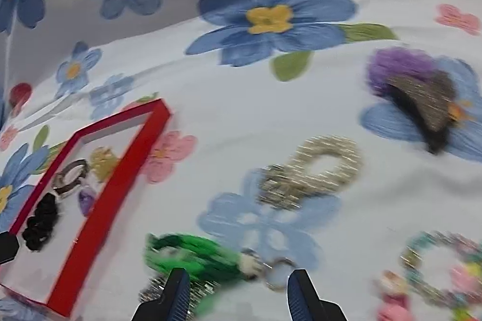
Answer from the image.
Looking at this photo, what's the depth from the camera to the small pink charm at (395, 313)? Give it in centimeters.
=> 14.1 cm from the camera.
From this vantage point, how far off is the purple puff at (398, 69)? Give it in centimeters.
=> About 24.8 cm.
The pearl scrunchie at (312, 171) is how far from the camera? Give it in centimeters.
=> Roughly 23.7 cm.
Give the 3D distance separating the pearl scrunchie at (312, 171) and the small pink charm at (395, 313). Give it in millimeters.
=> About 131 mm apart.
